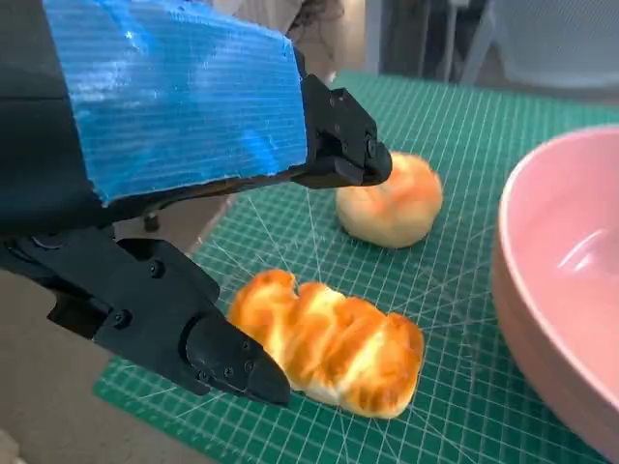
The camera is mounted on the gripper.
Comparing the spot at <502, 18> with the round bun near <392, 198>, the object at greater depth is the spot at <502, 18>.
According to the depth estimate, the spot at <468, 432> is 0.20m from the camera.
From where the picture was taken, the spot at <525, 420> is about 0.20m away.
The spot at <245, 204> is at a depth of 0.33m.
